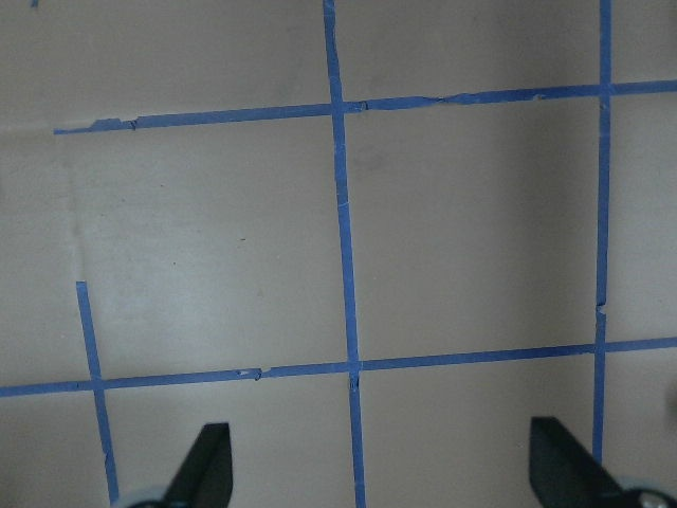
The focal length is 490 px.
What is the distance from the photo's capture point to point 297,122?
17.17 inches

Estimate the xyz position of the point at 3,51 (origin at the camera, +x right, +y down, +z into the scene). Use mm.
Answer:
(-291, -175, 421)

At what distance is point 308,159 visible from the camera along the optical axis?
0.442 meters

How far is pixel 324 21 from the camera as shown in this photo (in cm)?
42.2

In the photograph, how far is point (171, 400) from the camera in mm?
478

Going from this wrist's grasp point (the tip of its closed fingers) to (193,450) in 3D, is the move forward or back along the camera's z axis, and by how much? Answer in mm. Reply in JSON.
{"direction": "back", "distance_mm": 33}

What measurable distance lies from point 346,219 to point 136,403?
27.1cm

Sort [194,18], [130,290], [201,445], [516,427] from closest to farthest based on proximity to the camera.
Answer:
[201,445] → [194,18] → [130,290] → [516,427]

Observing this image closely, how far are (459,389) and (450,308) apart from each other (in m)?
0.084

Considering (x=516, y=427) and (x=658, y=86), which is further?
(x=516, y=427)

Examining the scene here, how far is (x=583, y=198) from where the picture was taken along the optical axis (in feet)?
1.482

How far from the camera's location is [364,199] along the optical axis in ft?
1.472

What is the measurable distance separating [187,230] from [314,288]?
12.8 cm

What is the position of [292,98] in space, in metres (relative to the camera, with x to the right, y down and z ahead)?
(-0.042, -0.136, 0.432)

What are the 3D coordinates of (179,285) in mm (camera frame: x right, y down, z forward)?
(-151, 29, 459)

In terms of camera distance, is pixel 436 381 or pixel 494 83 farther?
pixel 436 381

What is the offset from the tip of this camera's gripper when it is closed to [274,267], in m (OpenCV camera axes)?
(-0.073, -0.045, 0.298)

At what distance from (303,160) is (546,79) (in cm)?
22.6

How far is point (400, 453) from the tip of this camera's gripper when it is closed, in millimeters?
365

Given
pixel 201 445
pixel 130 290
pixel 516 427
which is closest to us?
pixel 201 445

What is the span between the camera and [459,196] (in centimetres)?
45.0

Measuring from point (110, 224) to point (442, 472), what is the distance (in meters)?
0.402

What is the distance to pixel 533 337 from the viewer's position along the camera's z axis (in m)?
0.474

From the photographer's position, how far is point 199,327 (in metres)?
0.467

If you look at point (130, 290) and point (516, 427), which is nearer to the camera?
point (130, 290)

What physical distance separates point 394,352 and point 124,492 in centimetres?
30.7

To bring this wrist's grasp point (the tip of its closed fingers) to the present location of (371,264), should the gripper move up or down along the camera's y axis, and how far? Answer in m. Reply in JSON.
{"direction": "up", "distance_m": 0.048}
